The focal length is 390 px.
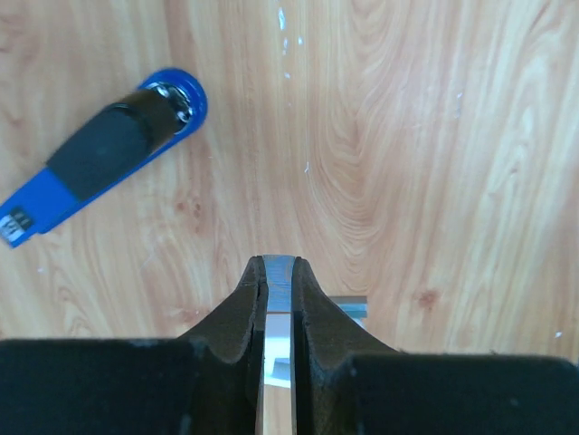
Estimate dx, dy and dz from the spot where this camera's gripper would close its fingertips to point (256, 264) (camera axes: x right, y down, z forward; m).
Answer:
(-0.008, -0.003, -0.014)

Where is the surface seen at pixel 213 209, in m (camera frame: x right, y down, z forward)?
(-0.048, -0.005, 0.250)

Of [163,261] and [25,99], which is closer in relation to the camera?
[25,99]

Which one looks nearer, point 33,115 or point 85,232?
point 33,115

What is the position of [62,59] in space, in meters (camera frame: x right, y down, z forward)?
(-0.125, -0.087, 0.213)

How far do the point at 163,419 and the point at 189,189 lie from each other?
224mm

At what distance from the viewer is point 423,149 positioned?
0.222 meters

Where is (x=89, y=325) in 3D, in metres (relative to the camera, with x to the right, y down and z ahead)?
(-0.160, 0.086, 0.307)

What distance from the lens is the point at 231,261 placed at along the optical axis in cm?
26.8

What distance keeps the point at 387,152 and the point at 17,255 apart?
268 mm

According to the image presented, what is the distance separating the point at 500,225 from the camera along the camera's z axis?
0.240 metres

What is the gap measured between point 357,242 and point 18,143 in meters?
0.221

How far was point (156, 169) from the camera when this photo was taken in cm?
24.0

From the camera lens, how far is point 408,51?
0.199m

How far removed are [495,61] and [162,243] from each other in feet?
0.734

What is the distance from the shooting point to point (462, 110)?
21.0 cm

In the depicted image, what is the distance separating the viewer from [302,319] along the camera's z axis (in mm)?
89

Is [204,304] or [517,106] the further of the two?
[204,304]

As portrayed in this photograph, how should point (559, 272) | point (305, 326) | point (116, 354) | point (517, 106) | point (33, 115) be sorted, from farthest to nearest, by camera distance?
point (559, 272) > point (33, 115) > point (517, 106) > point (305, 326) > point (116, 354)

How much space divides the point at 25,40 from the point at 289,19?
0.473 ft

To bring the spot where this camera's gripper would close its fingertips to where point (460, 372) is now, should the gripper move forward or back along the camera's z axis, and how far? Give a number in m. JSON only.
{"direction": "back", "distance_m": 0.117}

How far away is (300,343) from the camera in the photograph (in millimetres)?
76

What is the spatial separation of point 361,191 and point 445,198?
0.050m

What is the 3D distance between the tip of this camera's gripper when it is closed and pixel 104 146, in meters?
0.095

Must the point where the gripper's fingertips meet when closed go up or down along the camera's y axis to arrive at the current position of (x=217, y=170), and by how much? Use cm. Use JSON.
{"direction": "up", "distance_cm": 4.7}

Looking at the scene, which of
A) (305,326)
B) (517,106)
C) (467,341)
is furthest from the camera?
(467,341)

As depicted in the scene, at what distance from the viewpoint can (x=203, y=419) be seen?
36mm
